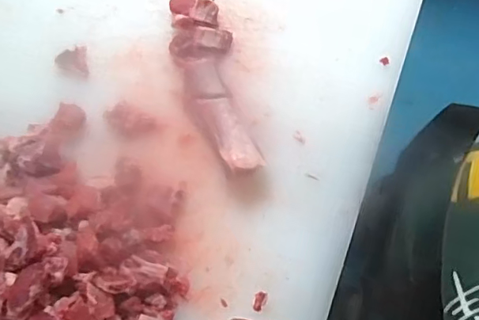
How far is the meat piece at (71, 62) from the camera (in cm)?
57.0
